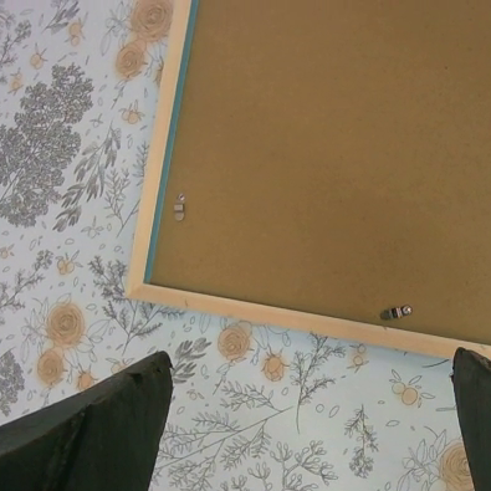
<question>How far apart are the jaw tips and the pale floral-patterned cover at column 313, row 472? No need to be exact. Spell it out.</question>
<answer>twenty-six centimetres</answer>
